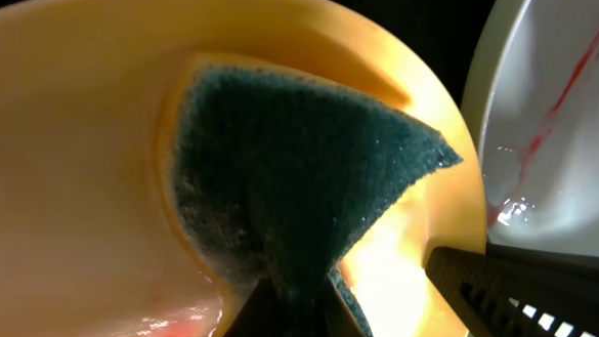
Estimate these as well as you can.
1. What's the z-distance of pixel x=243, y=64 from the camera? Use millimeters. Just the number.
80
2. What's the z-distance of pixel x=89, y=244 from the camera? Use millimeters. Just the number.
86
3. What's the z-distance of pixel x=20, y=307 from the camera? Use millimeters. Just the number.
82
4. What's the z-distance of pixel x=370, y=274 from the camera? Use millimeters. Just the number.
125
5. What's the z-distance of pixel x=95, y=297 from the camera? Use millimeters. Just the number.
89
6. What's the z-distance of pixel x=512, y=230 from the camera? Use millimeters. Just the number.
160
